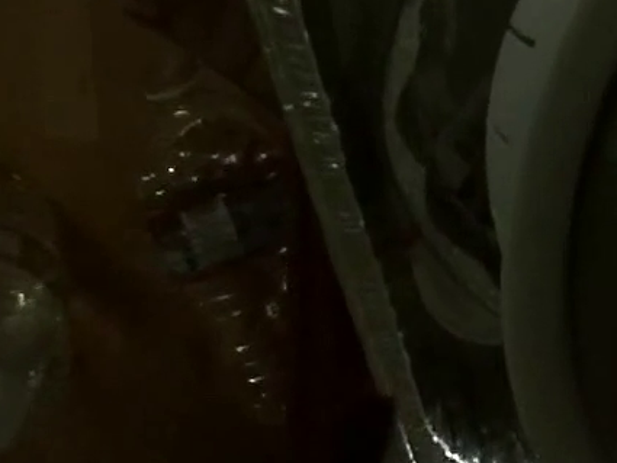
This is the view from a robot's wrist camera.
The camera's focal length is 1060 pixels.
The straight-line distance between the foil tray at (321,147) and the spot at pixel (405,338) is 7.9 cm.
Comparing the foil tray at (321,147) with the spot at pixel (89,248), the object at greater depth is the spot at pixel (89,248).
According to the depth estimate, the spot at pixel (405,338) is 37.4 cm from the camera.
